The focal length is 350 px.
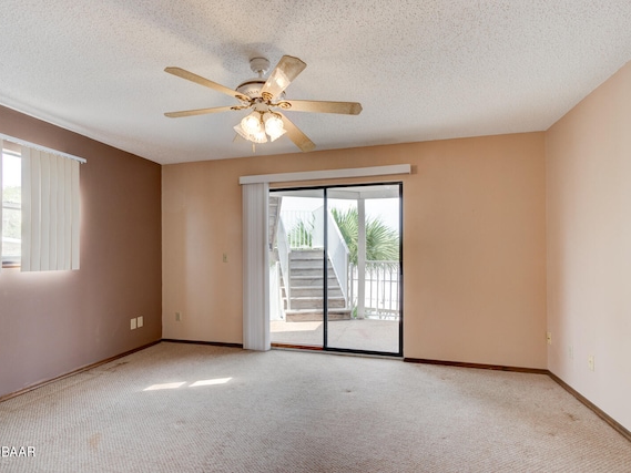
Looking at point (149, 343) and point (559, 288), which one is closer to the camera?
point (559, 288)

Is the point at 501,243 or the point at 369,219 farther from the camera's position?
the point at 369,219

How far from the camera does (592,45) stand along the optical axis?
2.05 m

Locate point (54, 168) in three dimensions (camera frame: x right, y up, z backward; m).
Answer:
(-2.37, 0.61, -3.11)

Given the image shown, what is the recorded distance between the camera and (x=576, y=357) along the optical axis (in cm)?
295

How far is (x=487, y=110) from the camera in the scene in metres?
2.99

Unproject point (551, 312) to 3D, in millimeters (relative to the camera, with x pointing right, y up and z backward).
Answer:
(2214, -720, -3394)

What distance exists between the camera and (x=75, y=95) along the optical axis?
256 cm

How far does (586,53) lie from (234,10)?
203cm

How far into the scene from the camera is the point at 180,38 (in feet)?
6.16

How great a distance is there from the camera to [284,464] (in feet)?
6.50

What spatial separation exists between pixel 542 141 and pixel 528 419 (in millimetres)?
2531

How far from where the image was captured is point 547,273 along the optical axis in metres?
3.48

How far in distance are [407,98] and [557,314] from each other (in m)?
2.38

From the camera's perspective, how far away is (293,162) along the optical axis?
420 cm

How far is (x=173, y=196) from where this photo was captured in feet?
15.1

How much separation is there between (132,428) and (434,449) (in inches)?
77.0

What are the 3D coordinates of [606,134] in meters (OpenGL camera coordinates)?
(2.01, 0.71, -2.51)

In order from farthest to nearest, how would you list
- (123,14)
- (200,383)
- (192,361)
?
(192,361) > (200,383) > (123,14)

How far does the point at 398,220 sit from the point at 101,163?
10.7 ft

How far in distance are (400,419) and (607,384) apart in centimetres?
144

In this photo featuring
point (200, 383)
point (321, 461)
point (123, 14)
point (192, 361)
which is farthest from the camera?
point (192, 361)

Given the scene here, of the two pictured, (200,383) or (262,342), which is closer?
(200,383)
